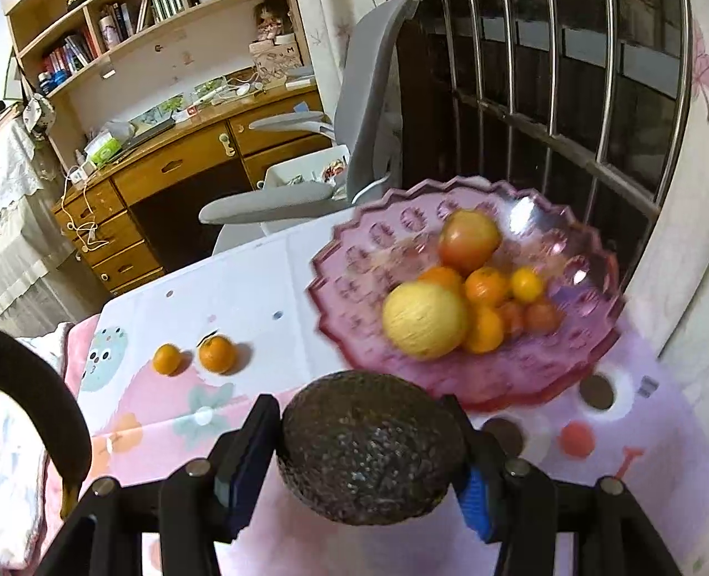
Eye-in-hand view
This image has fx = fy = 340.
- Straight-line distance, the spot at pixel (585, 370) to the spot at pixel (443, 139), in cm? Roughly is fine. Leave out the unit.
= 86
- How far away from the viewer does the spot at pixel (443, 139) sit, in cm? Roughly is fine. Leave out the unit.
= 88
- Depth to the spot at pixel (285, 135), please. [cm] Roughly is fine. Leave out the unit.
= 107
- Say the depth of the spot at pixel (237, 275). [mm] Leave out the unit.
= 428
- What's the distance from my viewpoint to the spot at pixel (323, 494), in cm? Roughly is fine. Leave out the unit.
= 7
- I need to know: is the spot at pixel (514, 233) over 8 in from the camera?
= Yes
